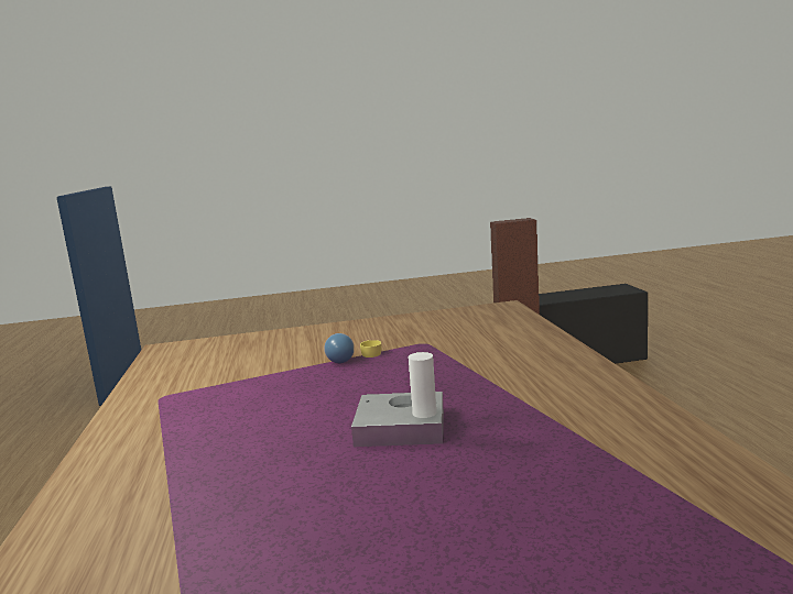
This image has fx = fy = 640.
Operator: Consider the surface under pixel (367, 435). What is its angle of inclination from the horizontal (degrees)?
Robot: 90
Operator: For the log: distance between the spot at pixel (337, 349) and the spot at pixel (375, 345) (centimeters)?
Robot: 6.5
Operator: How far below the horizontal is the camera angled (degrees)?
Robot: 14
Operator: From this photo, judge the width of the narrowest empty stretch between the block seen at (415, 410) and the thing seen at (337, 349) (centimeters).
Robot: 17.8
